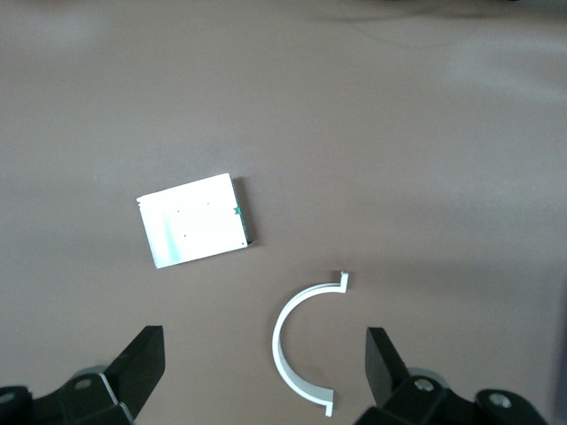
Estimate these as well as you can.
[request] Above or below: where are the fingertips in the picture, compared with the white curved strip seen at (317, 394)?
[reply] The fingertips appear above the white curved strip seen at (317, 394) in the picture.
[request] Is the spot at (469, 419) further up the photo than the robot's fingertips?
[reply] No.
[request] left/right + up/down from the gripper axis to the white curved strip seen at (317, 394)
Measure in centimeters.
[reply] Move 5.3 centimeters right and 21.0 centimeters down.
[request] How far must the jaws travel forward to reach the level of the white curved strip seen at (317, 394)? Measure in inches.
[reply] Roughly 11.4 inches.
